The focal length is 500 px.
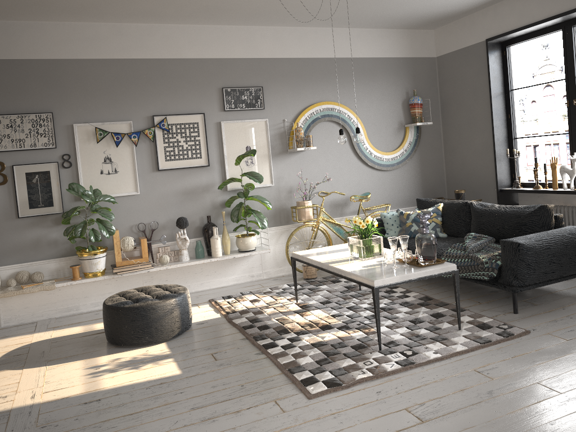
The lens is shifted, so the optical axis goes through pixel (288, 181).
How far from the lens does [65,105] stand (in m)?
5.11

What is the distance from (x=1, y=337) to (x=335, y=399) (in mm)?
3379

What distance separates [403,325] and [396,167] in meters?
3.10

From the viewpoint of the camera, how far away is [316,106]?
20.3ft

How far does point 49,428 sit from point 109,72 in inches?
142

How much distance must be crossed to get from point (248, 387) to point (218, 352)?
683 millimetres

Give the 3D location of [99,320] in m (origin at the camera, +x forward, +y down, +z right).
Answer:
(4.81, 1.34, -1.82)

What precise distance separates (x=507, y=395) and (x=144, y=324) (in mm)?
2634

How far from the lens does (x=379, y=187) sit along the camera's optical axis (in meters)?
6.58

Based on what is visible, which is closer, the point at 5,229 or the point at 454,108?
the point at 5,229

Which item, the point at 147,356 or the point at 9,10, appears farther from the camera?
the point at 9,10

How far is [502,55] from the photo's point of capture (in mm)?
6102

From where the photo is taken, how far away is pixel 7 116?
193 inches

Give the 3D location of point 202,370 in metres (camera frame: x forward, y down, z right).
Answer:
(3.40, 1.29, -0.58)

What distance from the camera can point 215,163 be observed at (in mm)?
5724

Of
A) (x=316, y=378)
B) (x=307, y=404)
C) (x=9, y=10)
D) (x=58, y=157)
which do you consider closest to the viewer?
(x=307, y=404)

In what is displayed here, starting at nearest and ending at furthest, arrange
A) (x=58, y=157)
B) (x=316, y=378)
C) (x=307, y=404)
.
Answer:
(x=307, y=404) < (x=316, y=378) < (x=58, y=157)

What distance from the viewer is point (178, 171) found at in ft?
18.2

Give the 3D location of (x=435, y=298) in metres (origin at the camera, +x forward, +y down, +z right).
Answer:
(4.55, 1.06, 1.35)

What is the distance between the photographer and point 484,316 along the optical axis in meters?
3.93

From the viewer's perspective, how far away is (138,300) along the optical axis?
4095 mm

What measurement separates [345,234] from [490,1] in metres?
3.23

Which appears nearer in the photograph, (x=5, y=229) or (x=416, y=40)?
(x=5, y=229)
